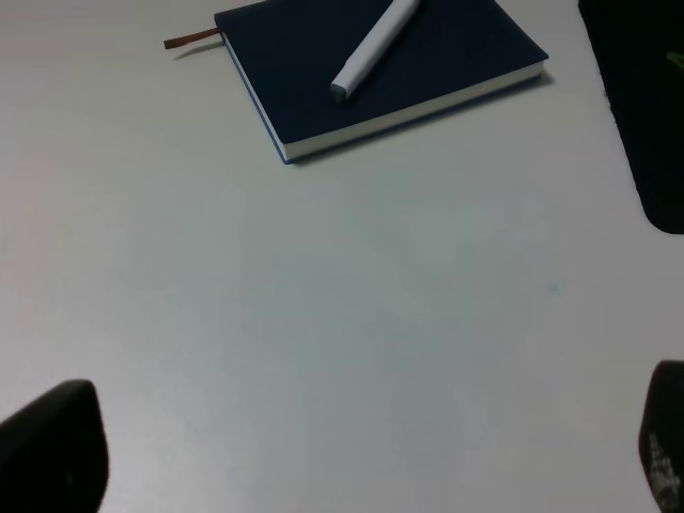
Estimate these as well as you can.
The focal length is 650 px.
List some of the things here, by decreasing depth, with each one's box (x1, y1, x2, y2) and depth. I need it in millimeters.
black mouse pad: [579, 0, 684, 234], 521 mm
white marker pen: [330, 0, 420, 102], 503 mm
dark blue notebook: [215, 0, 548, 164], 496 mm

